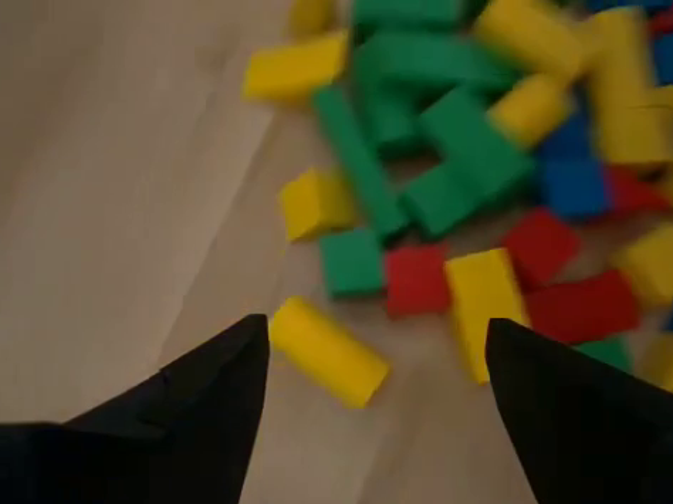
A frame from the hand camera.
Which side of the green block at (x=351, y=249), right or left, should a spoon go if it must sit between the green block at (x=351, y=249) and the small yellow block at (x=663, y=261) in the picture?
Right.
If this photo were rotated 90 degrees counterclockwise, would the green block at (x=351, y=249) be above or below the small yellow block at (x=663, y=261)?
Below.
